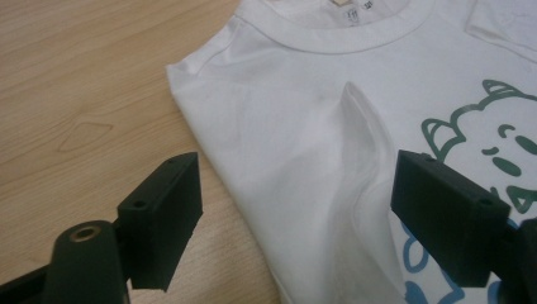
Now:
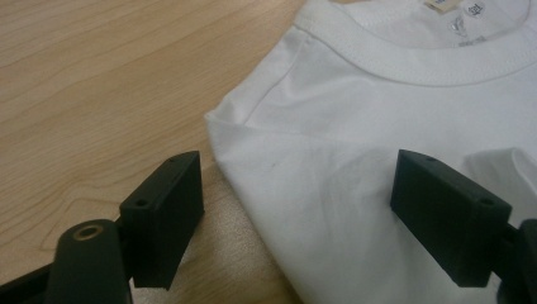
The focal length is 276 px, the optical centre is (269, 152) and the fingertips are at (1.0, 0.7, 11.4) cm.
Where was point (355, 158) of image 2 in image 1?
[265, 96]
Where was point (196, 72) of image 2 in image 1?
[165, 44]
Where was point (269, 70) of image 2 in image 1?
[215, 44]
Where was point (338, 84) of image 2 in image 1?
[261, 52]
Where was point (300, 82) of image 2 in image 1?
[235, 51]
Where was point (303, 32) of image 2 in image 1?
[239, 18]
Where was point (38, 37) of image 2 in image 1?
[58, 24]
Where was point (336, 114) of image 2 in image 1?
[257, 71]
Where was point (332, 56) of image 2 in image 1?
[257, 34]
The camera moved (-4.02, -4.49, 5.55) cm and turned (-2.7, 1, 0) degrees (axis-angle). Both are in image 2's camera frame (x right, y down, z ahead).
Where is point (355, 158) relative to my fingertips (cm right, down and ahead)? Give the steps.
In image 1: (265, 96)
Lens distortion: small
Corrected for the turn = (265, 96) rotated by (2.7, -1, 0) degrees = (260, 82)
Disparity in x = 260 − 355 = -95 px
Pixels from centre = 260 − 269 = -9 px
Depth = (focal length × move right − pixels from centre × move ahead) / disparity = (276 × (-4.02) − (-9) × 5.55) / (-95) = (-1109.52 − (-49.95)) / (-95) = -1059.57 / (-95) = 11.2 cm
Right of the camera = (x − centre x) × depth / focal length = (355 − 269) × 11.2 / 276 = 3.5 cm
Down from the camera = (y − centre y) × depth / focal length = (158 − 152) × 11.2 / 276 = 0.2 cm
Offset = (right, down, depth) − fingertips = (3.5, 0.2, 11.2) − (1.0, 0.7, 11.4) = (2.5, -0.5, -0.2) cm
Between the fingers? maybe
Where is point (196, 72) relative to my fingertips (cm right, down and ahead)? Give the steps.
In image 1: (165, 44)
Lens distortion: small
Corrected for the turn = (165, 44) rotated by (2.7, -1, 0) degrees = (157, 28)
Disparity in y = 28 − 72 = -44 px
Pixels from centre = 28 − 152 = -124 px
Depth = (focal length × move down − pixels from centre × move ahead) / disparity = (276 × (-4.49) − (-124) × 5.55) / (-44) = (-1239.24 − (-688.2)) / (-44) = -551.04 / (-44) = 12.5 cm
Right of the camera = (x − centre x) × depth / focal length = (196 − 269) × 12.5 / 276 = -3.3 cm
Down from the camera = (y − centre y) × depth / focal length = (72 − 152) × 12.5 / 276 = -3.6 cm
Offset = (right, down, depth) − fingertips = (-3.3, -3.6, 12.5) − (1.0, 0.7, 11.4) = (-4.3, -4.3, 1.1) cm
Between the fingers? no
